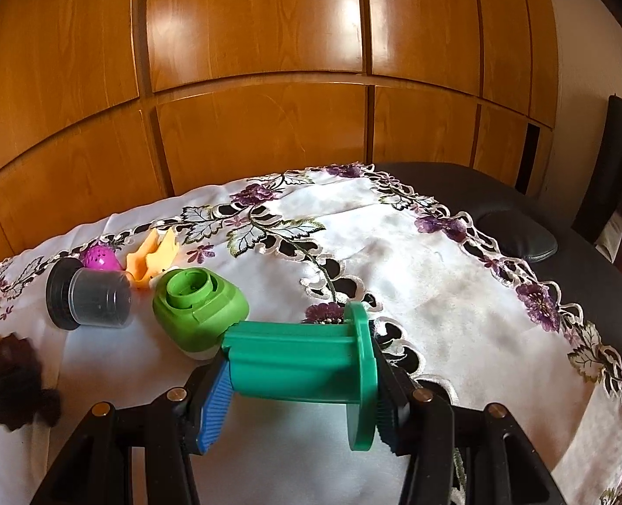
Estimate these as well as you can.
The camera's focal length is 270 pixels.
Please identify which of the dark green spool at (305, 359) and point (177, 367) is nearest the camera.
The dark green spool at (305, 359)
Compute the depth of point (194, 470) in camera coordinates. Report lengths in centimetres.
Roughly 8.6 centimetres
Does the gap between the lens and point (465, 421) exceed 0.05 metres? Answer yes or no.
Yes
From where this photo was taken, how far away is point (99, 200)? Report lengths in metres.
Roughly 0.345 metres
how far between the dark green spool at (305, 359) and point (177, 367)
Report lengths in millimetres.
Roughly 94 millimetres
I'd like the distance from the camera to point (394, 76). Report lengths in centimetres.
Roughly 43.9 centimetres
